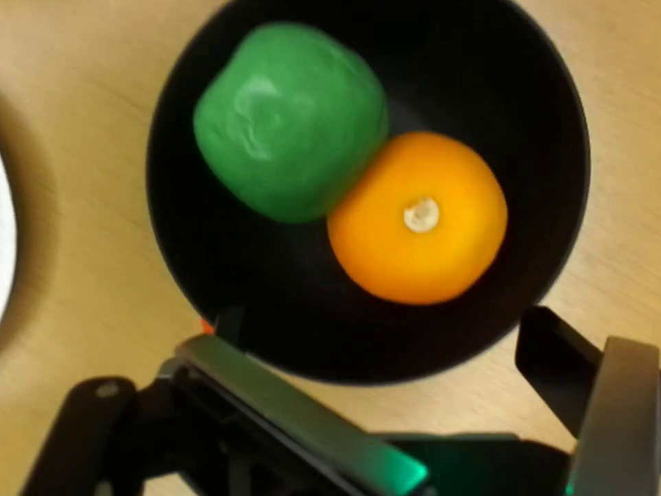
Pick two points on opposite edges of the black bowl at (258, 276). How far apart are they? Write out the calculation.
True span ≈ 17.5 cm
Edge pixels: (147, 192), (587, 192)
Span in pixels = 587 − 147 = 440 px
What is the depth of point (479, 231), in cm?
20.5
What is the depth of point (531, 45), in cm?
19.5
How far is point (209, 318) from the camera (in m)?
0.21
